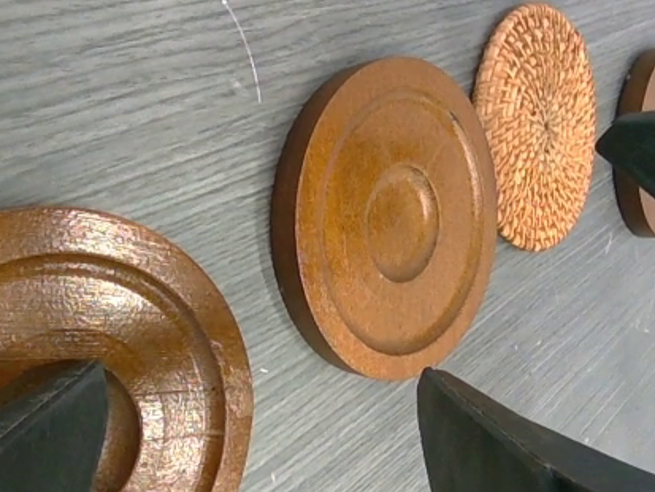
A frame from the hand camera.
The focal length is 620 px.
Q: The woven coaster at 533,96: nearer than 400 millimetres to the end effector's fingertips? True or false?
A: true
